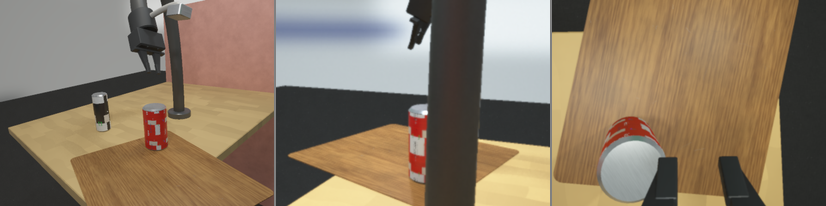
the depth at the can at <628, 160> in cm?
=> 21.4
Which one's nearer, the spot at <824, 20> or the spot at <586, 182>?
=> spot at <586, 182>
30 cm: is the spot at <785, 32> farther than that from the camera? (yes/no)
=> yes
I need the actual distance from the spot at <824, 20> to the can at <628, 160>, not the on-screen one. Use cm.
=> 137.2
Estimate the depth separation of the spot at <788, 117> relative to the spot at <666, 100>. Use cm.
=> 86.7
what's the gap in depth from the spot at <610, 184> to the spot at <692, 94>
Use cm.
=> 14.1
